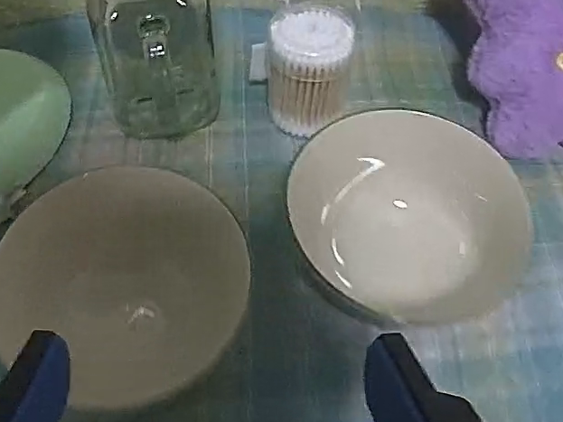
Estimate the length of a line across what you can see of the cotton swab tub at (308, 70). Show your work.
Physical size ≈ 5.1 cm
Edges: (267, 73), (346, 73)
Apparent size = 346 - 267 = 79 px
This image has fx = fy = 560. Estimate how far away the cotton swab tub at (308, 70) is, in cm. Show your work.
Distance = focal length · physical size / apparent size = 560 · 5.1 / 79 = 36.2 cm
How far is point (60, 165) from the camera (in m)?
0.383
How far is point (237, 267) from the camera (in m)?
0.252
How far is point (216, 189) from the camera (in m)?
0.362
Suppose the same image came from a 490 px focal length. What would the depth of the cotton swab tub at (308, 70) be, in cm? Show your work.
Distance = focal length · physical size / apparent size = 490 · 5.1 / 79 = 31.6 cm
